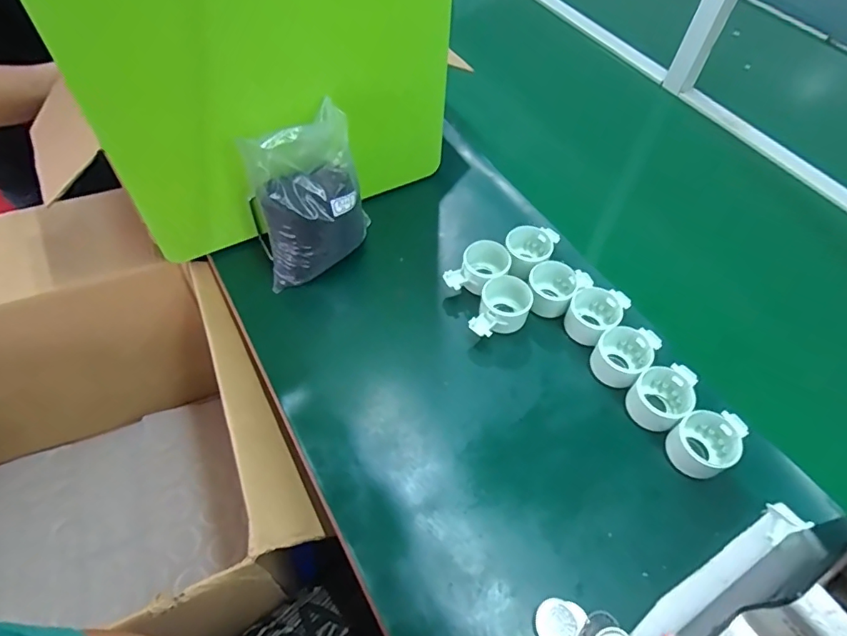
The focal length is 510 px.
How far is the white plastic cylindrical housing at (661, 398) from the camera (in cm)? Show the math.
Edge pixels: (625, 398), (696, 398)
True size ~ 8.0 cm
Size in the image = 696 - 625 = 71 px
Depth = focal length * true size / size in the image = 510 * 8.0 / 71 = 57.5 cm
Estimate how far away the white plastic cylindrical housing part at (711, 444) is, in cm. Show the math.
Edge pixels: (664, 444), (743, 444)
True size ~ 8.3 cm
Size in the image = 743 - 664 = 79 px
Depth = focal length * true size / size in the image = 510 * 8.3 / 79 = 53.6 cm
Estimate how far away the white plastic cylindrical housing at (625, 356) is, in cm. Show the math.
Edge pixels: (643, 328), (610, 387)
True size ~ 7.9 cm
Size in the image = sqrt((643 - 610)**2 + (387 - 328)**2) = 68 px
Depth = focal length * true size / size in the image = 510 * 7.9 / 68 = 59.2 cm
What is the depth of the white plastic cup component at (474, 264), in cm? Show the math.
Edge pixels: (449, 287), (503, 245)
True size ~ 8.8 cm
Size in the image = sqrt((503 - 449)**2 + (287 - 245)**2) = 68 px
Depth = focal length * true size / size in the image = 510 * 8.8 / 68 = 66.0 cm
